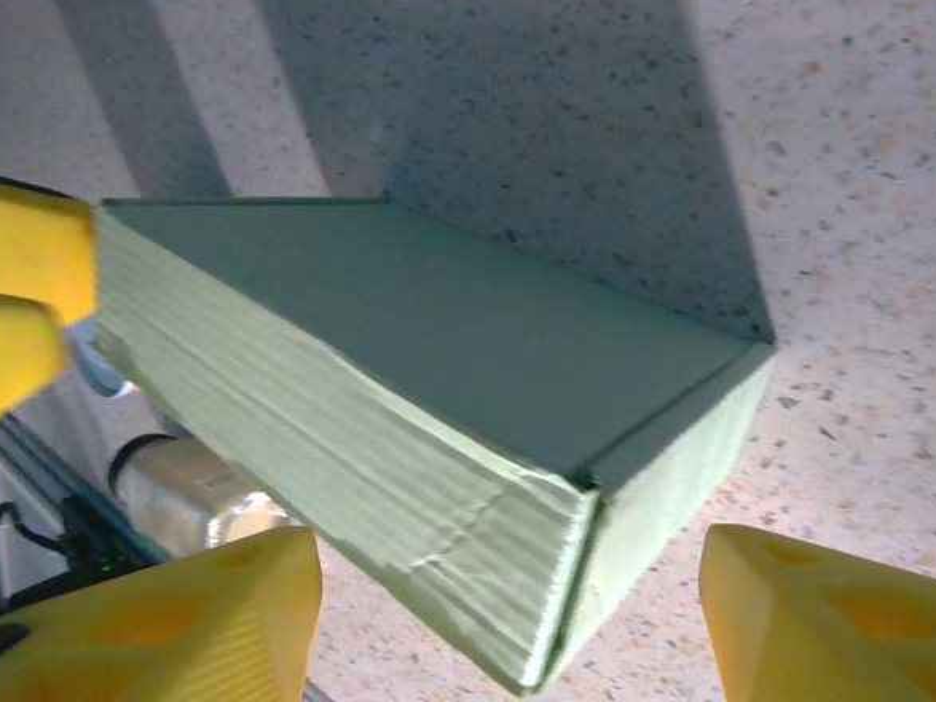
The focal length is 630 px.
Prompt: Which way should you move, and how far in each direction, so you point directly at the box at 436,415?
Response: left 12 mm and up 15 mm

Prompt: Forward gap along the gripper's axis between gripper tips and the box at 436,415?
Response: around 16 mm

